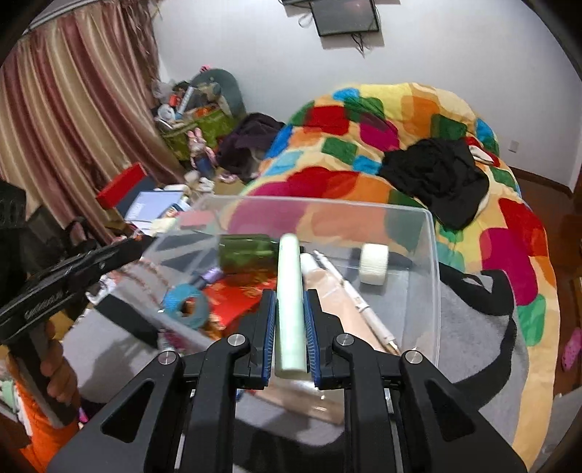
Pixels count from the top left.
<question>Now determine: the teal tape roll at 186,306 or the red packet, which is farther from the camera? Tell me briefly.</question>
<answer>The red packet.</answer>
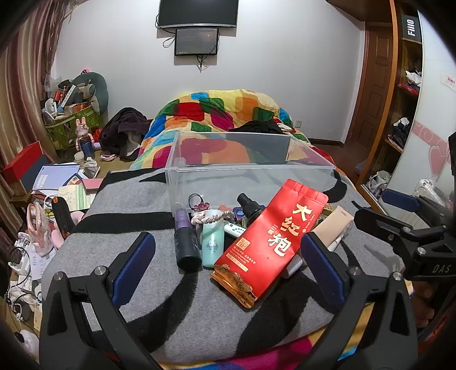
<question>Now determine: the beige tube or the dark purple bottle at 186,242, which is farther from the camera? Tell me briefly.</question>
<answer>The beige tube.</answer>
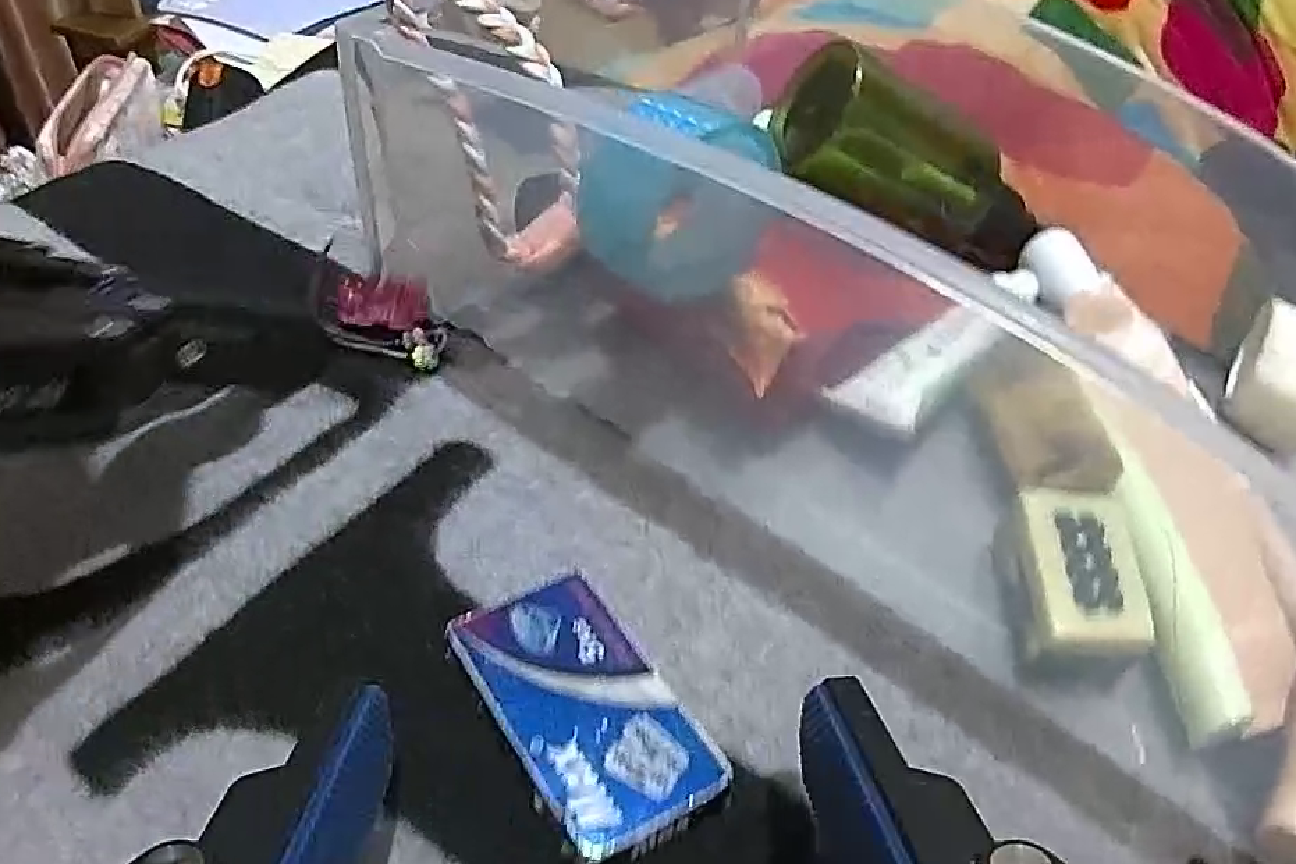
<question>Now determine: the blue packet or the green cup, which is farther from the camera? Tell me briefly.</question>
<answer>The green cup.</answer>
